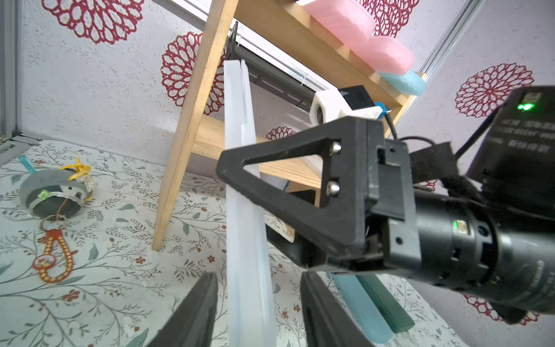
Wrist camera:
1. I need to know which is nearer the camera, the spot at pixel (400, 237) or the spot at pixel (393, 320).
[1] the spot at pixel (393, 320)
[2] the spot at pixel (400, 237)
[2] the spot at pixel (400, 237)
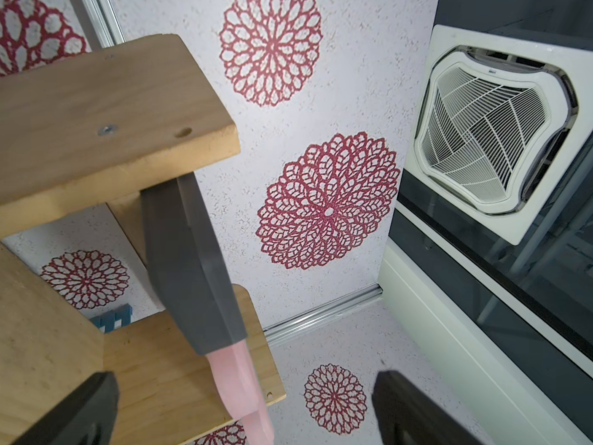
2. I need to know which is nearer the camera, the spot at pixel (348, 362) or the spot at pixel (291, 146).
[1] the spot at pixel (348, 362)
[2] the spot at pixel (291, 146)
[2] the spot at pixel (291, 146)
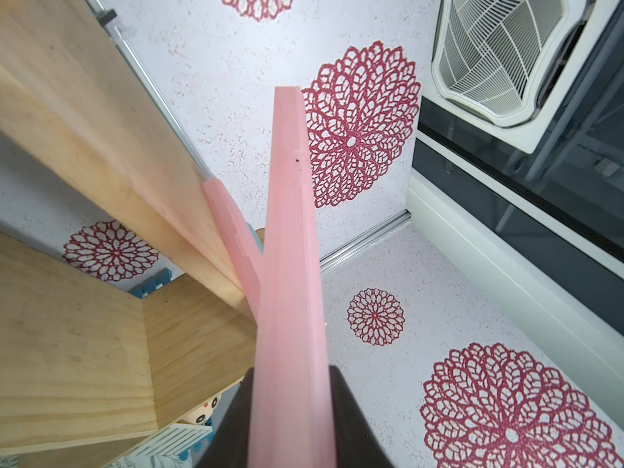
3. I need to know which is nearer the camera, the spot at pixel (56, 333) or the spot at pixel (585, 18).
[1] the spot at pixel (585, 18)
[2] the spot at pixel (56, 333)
[2] the spot at pixel (56, 333)
